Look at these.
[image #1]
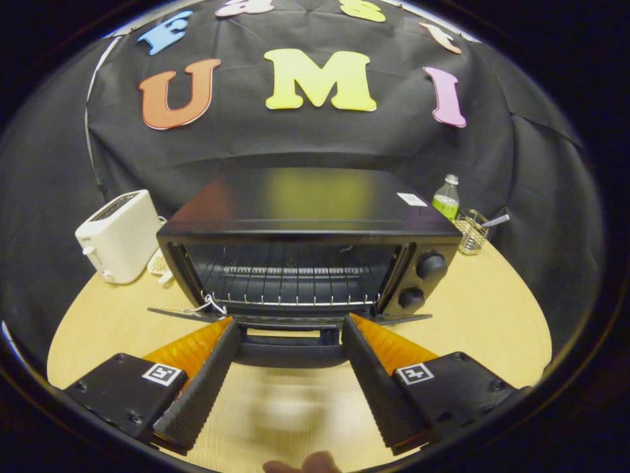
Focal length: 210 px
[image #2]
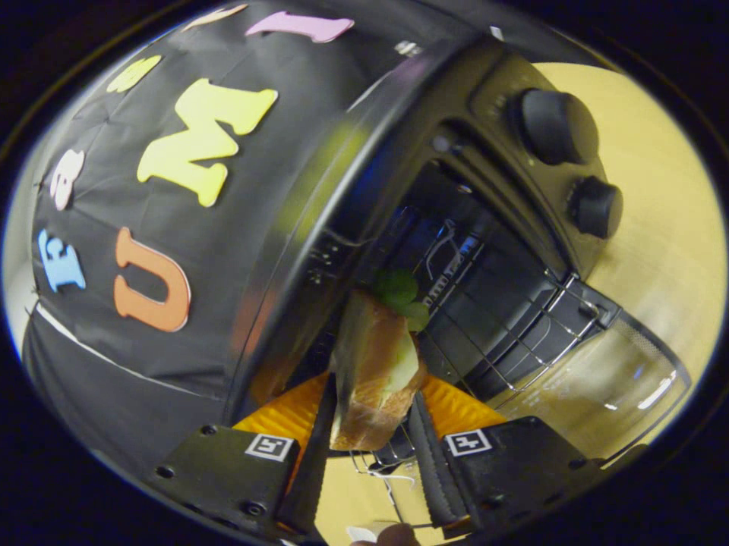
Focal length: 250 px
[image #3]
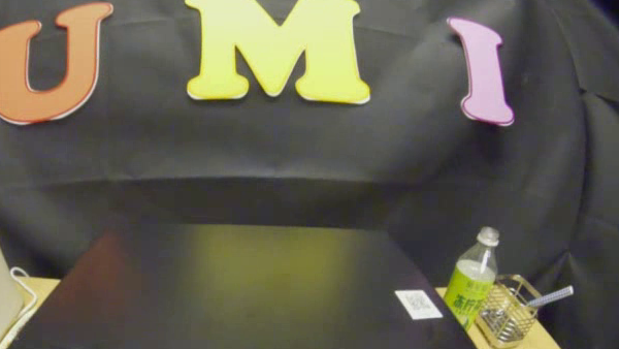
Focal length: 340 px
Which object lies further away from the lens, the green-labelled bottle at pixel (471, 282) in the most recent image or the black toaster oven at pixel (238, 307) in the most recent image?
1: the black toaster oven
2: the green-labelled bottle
2
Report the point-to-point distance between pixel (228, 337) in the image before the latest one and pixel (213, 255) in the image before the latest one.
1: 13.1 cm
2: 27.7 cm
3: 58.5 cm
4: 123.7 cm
2
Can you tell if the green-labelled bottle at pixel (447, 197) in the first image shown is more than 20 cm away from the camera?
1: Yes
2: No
1
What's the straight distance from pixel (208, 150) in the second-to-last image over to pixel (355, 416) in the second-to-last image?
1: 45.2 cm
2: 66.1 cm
2
